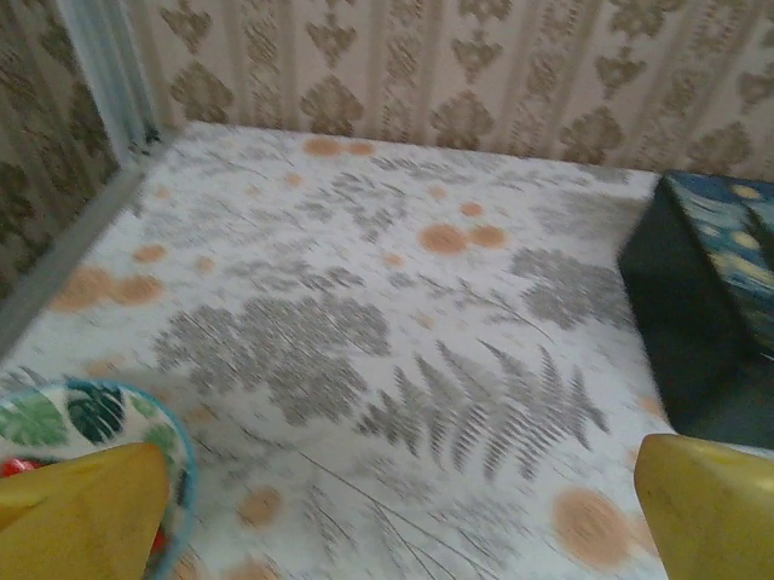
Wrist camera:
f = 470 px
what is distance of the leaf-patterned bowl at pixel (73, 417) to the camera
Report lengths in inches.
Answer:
9.0 inches
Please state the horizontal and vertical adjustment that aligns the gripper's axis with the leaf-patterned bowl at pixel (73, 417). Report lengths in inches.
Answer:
6.2 inches left, then 3.3 inches down
